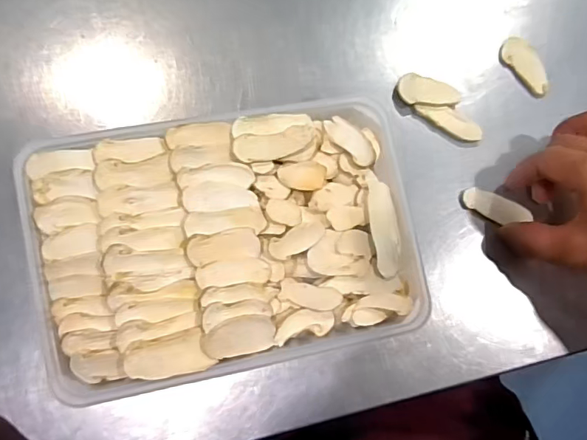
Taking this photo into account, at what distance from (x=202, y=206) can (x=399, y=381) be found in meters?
0.174

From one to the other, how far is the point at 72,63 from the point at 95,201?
0.131m

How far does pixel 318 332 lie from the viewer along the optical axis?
296 millimetres

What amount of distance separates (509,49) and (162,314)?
0.315 meters

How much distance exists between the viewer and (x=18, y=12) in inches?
14.09

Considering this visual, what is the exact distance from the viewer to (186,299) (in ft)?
0.945

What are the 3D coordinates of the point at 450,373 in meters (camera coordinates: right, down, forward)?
(0.108, 0.106, 0.305)

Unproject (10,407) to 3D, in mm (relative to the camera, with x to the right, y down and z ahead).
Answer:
(-173, 116, 296)

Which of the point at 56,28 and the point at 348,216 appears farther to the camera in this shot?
the point at 56,28

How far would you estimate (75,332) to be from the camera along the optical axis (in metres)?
0.276

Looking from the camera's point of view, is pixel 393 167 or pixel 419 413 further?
pixel 419 413

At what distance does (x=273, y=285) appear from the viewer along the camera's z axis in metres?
0.298

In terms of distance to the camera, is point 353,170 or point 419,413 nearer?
point 353,170

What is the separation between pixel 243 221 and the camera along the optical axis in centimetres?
29.9

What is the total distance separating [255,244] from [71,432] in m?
0.164

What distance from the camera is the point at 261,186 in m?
0.312

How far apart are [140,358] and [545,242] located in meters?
0.261

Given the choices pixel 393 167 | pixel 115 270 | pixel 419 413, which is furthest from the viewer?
pixel 419 413

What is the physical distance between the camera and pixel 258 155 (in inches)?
12.11

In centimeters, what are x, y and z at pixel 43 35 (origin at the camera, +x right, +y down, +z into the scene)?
(-17.1, -12.6, 36.0)

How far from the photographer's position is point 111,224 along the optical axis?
0.286 m

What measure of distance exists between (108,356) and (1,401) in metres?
0.079

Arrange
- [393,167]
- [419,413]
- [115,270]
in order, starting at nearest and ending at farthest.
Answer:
[115,270] → [393,167] → [419,413]
